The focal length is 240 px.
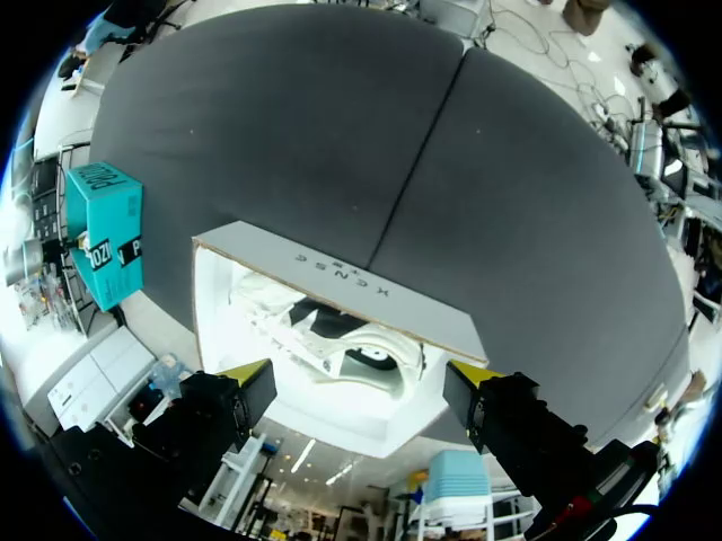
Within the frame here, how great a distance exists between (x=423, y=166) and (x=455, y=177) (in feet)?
0.14

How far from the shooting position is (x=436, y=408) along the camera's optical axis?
0.28m

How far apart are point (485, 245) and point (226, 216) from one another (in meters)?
0.38

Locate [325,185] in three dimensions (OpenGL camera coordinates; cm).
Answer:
(-4.6, 11.7, -28.7)

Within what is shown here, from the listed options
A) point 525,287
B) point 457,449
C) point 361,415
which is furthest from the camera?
point 457,449

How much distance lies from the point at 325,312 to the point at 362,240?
10.3cm

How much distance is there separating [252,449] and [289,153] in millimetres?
2758

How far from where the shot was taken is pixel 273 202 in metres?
0.31

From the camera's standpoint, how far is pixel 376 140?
255mm

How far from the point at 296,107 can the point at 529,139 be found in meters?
0.31

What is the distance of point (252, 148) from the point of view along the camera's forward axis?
0.919 ft

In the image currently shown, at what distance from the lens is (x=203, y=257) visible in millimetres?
264

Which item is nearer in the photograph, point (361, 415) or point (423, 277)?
point (423, 277)

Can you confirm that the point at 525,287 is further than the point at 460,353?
Yes

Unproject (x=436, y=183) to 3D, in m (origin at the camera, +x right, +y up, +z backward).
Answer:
(0.090, 0.113, -0.263)

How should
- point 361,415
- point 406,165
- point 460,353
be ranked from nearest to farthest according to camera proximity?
point 460,353 < point 406,165 < point 361,415

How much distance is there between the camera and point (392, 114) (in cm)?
23.9

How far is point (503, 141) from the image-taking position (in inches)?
8.84

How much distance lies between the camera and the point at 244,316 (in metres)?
0.30

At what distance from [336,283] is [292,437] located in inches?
94.88

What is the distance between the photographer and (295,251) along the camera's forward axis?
0.30 meters

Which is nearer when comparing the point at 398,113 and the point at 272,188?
the point at 398,113

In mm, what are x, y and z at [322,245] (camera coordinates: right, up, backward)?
(-54, 43, -318)
